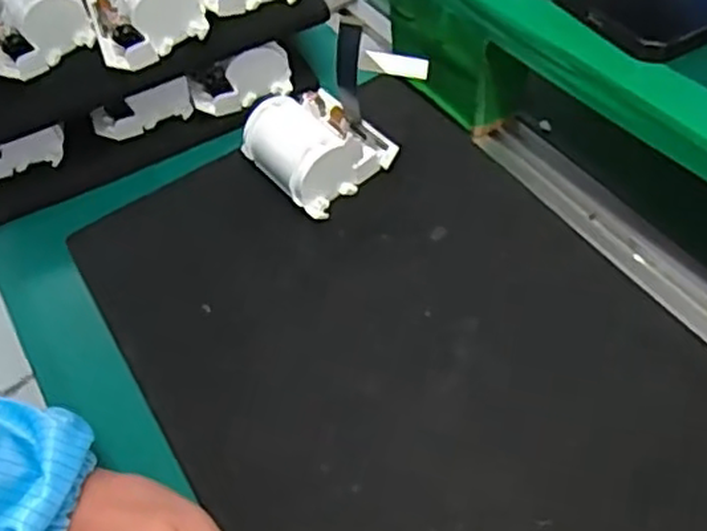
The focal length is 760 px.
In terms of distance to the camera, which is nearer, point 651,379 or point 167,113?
point 651,379

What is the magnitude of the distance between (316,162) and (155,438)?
177 mm

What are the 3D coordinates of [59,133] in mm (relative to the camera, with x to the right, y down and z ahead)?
(-201, -90, 508)

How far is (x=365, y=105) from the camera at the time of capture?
0.52 m

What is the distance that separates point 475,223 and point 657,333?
115 mm

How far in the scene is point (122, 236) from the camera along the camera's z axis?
0.48 m

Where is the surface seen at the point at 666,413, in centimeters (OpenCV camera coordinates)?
(14.5, 6.9, 35.8)

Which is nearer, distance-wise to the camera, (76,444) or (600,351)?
(76,444)

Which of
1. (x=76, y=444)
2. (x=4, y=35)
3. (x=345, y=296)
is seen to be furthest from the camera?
(x=4, y=35)

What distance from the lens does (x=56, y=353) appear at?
42.6cm

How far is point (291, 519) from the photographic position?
34.6 cm

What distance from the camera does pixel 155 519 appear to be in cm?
32.7

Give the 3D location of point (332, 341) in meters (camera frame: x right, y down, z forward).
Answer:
(-0.012, 0.041, 0.406)

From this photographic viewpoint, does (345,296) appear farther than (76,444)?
Yes

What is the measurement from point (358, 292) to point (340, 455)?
9.7 centimetres

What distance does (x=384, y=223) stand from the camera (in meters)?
0.45

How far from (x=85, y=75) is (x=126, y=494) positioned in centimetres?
29.7

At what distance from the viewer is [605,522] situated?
333 millimetres

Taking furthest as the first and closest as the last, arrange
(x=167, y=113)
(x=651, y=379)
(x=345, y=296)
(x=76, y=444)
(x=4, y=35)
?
(x=167, y=113)
(x=4, y=35)
(x=345, y=296)
(x=651, y=379)
(x=76, y=444)

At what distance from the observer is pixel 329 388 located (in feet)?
1.28

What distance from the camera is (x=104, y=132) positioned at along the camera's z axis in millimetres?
510

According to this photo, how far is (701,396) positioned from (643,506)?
0.06 meters

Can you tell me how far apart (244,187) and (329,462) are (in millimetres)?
195
